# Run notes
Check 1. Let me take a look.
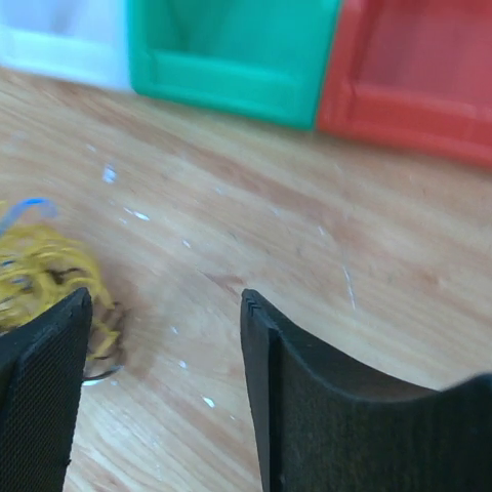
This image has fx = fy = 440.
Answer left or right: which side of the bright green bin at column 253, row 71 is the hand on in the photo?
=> left
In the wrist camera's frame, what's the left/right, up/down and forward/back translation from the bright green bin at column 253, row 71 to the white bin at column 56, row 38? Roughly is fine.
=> left 13 centimetres, then up 4 centimetres, then forward 5 centimetres
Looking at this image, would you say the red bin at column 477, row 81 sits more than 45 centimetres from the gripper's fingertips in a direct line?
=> no
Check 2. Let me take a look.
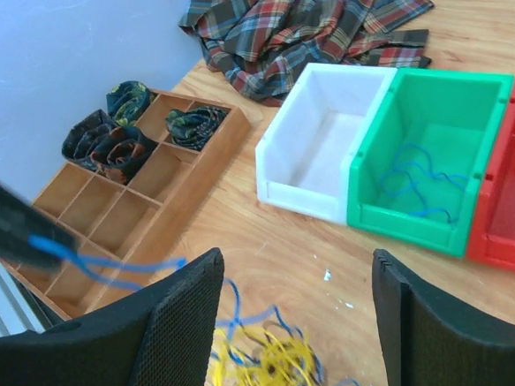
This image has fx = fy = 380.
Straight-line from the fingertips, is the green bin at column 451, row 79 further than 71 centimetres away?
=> no
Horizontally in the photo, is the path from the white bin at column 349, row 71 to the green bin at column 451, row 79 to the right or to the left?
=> right
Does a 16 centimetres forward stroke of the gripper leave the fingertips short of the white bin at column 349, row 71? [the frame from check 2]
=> yes
